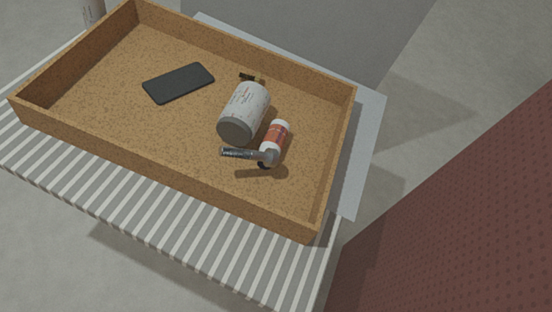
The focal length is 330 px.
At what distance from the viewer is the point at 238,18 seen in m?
1.164

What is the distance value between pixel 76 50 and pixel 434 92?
7.026 ft

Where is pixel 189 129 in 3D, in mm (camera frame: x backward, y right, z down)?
(-717, -188, -57)

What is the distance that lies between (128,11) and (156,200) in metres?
0.503

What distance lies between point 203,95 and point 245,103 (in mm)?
147

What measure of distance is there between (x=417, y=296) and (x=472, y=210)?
22.1 centimetres

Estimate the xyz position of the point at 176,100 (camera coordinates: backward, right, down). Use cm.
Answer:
(-75.2, -22.6, -12.7)

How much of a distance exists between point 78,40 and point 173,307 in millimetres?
935

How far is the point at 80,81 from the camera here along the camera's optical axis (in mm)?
716

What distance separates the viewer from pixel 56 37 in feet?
5.692

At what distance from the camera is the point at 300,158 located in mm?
745

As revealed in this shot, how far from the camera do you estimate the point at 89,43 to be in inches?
28.24

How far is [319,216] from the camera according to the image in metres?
0.596

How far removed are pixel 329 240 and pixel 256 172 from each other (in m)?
0.199

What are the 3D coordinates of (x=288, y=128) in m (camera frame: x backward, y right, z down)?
(-0.737, 0.027, -0.061)

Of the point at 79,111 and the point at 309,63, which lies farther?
the point at 309,63

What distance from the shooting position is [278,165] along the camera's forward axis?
722 millimetres

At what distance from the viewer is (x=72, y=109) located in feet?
2.212

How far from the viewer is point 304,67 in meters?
0.808
